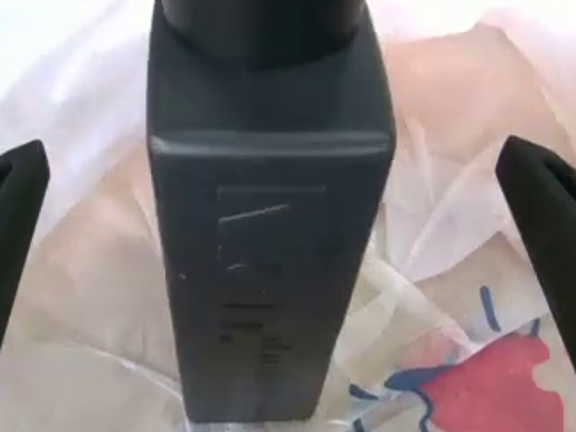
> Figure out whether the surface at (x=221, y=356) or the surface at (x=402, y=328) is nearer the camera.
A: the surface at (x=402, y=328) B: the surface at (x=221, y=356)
B
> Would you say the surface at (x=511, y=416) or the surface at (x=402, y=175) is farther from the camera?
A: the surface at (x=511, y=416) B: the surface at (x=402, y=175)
B
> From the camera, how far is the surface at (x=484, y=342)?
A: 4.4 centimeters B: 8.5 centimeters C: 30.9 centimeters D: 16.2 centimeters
D
